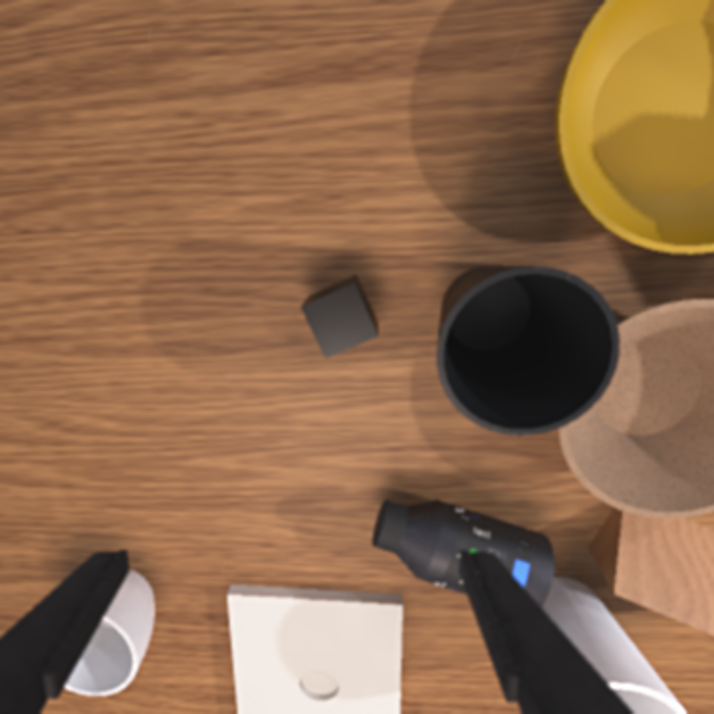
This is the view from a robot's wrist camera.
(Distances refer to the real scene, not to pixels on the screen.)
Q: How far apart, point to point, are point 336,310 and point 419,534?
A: roughly 14.3 centimetres
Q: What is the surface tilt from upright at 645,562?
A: roughly 46 degrees
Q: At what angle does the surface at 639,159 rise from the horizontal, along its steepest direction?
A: roughly 0 degrees
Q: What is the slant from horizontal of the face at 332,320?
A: roughly 0 degrees
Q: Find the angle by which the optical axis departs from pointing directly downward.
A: roughly 17 degrees
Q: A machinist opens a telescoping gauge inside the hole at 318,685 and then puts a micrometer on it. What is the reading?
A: roughly 3.0 centimetres
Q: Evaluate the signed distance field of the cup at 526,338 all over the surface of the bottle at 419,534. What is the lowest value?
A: roughly 8.9 centimetres
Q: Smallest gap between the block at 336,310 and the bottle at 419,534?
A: roughly 10.3 centimetres
